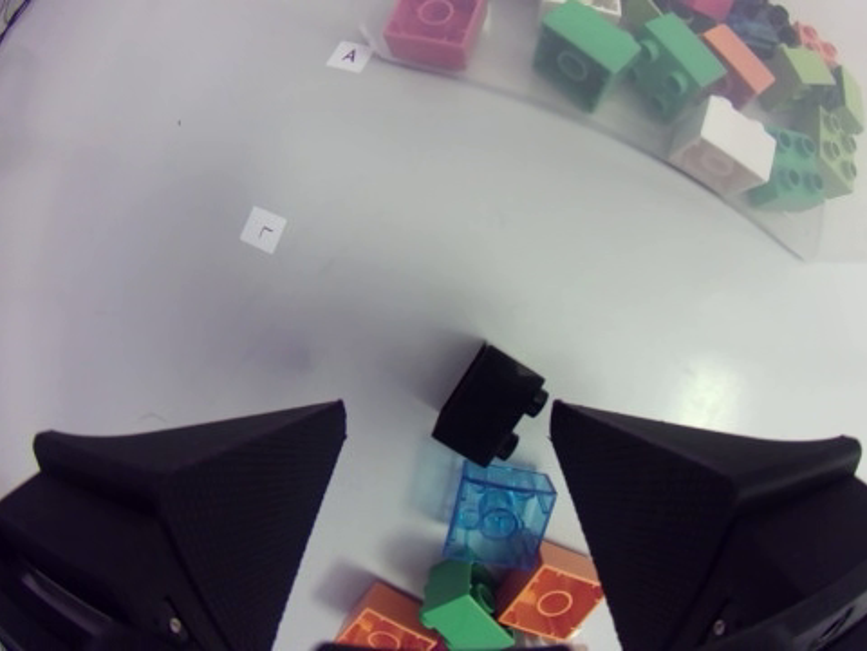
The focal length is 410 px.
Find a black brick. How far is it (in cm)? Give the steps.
Position in the image: (492, 402)
Edges: (462, 454), (519, 364)
Size in the image = sqrt((519 - 462)**2 + (454 - 364)**2) = 107 px
Real size ~ 3.1 cm
Depth = focal length * real size / size in the image = 410 * 3.1 / 107 = 11.9 cm
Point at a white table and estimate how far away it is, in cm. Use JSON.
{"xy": [163, 147], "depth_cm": 15.7}
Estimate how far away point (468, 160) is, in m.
0.147
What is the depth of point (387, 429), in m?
0.145
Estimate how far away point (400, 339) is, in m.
0.146
